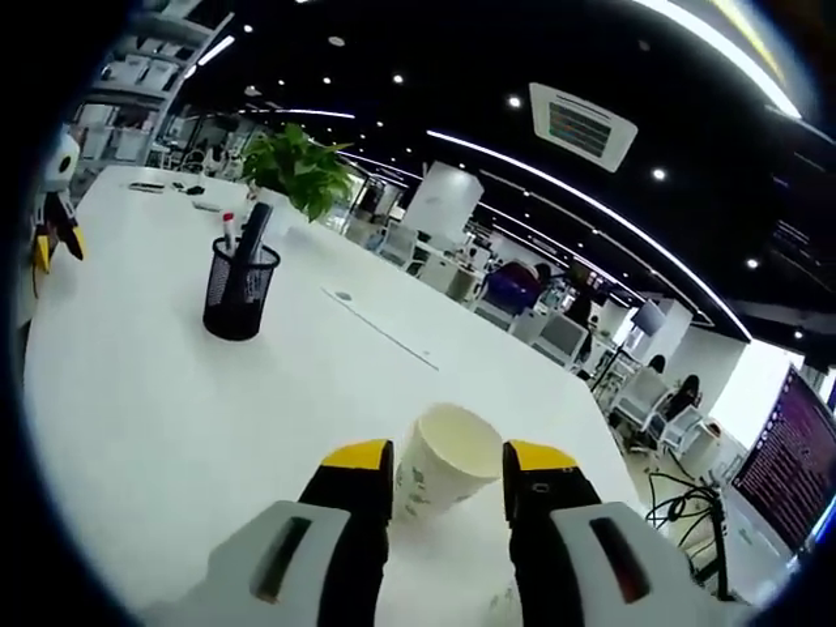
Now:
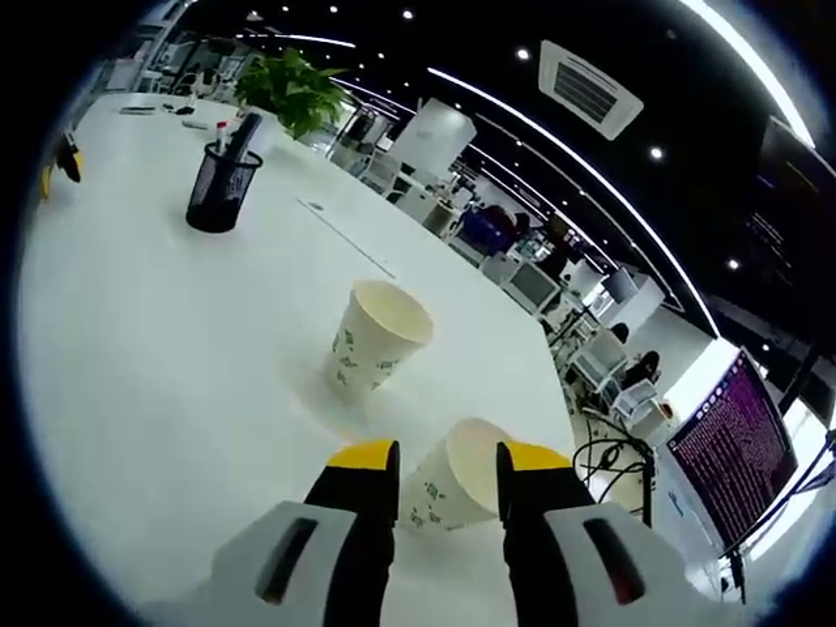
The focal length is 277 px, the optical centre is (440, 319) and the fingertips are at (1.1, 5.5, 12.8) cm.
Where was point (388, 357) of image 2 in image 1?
[460, 494]
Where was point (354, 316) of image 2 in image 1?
[421, 453]
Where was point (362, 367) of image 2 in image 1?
[434, 504]
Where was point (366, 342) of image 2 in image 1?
[437, 482]
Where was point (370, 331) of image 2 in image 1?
[439, 472]
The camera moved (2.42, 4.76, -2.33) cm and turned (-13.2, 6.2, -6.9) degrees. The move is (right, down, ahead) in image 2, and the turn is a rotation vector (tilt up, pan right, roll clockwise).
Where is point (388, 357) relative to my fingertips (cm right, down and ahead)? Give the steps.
Match in image 1: (460, 494)
Lens distortion: too large to triangulate
Estimated depth ≈ 20.0 cm
Right of the camera = (x − centre x) × depth ÷ focal length = (388 − 440) × 20.0 ÷ 277 = -3.8 cm
Down from the camera = (y − centre y) × depth ÷ focal length = (357 − 319) × 20.0 ÷ 277 = 2.7 cm
From the fingertips = (right, down, depth) − fingertips = (-3.8, 2.7, 20.0) − (1.1, 5.5, 12.8) = (-4.9, -2.8, 7.2) cm
Would the fingertips close on that exact spot? no
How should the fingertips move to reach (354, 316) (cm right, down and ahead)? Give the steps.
Match in image 1: (421, 453)
Lens distortion: too large to triangulate
Estimated depth ≈ 19.3 cm
Right of the camera ≈ -6.2 cm
Down from the camera ≈ -0.2 cm
From the fingertips = (right, down, depth) − fingertips = (-6.2, -0.2, 19.3) − (1.1, 5.5, 12.8) = (-7.3, -5.7, 6.5) cm
Would the fingertips close on that exact spot? no
